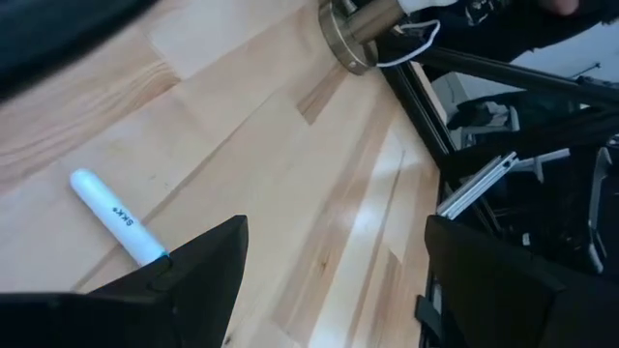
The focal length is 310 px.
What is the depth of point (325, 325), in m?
0.227
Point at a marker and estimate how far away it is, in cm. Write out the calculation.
Position in the image: (118, 217)
Endpoints: (105, 225), (125, 208)
Size in the image = √((125 − 105)² + (225 − 208)²) = 26 px
Physical size ≈ 1.1 cm
Depth = focal length × physical size / size in the image = 310 × 1.1 / 26 = 13.1 cm
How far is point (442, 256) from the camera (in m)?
0.097
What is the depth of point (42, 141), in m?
0.134
